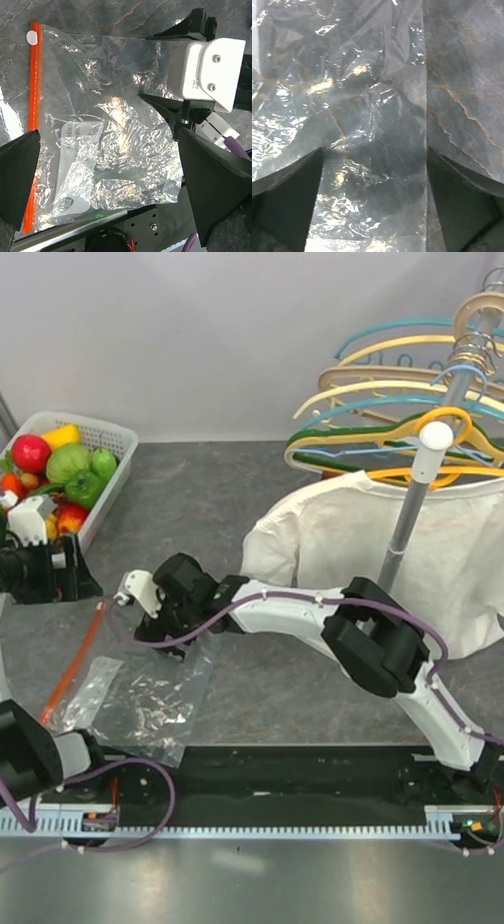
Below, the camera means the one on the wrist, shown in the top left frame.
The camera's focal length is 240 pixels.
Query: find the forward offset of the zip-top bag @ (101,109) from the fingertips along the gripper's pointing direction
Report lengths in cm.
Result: 12.7 cm
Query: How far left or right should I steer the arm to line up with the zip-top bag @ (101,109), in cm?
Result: 1.1 cm to the left
